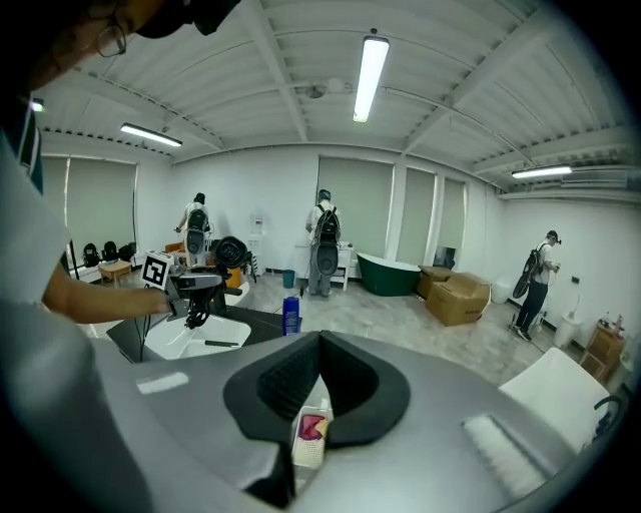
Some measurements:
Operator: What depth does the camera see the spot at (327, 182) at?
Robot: ~3.27 metres
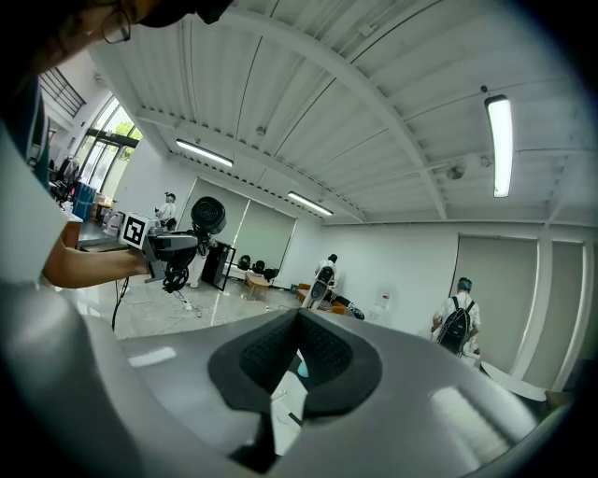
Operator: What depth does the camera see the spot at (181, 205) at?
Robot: ~3.85 metres
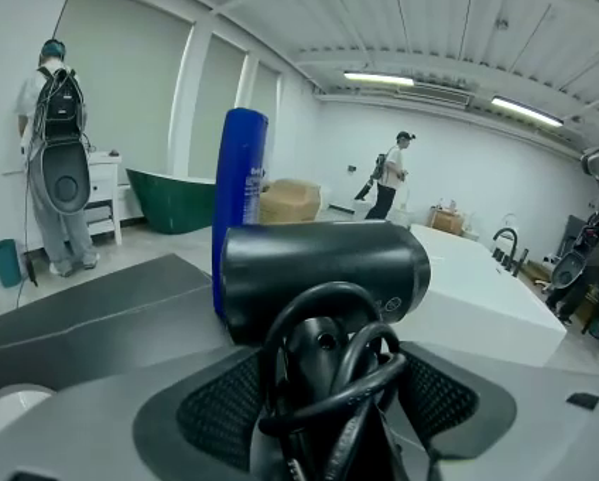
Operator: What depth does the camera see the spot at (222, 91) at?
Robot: ~3.18 metres
